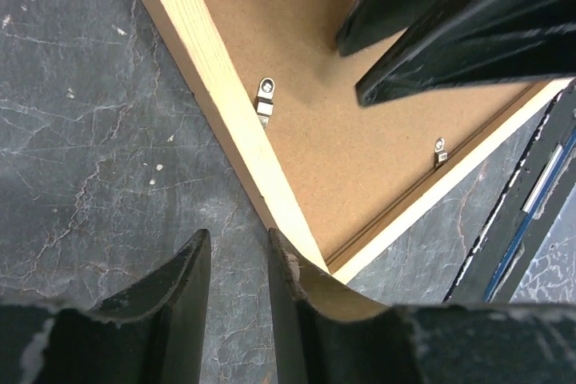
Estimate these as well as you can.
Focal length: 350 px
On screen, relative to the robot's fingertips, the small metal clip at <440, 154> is higher.
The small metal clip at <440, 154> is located 15.9 cm from the end effector's fingertips.
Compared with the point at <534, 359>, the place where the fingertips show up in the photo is higher.
